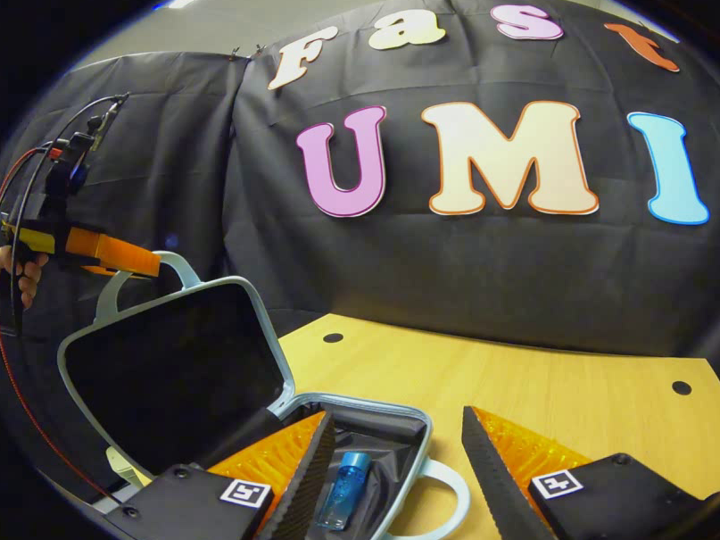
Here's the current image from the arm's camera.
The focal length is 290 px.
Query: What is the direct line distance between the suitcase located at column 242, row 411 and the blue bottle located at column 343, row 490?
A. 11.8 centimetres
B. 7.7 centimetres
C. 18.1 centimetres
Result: C
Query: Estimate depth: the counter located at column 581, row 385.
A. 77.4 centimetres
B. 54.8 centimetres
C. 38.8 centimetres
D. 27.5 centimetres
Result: C
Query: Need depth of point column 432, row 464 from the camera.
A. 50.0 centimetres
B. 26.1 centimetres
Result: B
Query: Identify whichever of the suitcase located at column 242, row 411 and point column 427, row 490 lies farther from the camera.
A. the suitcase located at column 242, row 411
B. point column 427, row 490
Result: A
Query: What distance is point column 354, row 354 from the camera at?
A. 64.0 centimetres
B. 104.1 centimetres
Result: A
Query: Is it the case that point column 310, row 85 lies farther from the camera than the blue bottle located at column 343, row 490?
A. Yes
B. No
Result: A
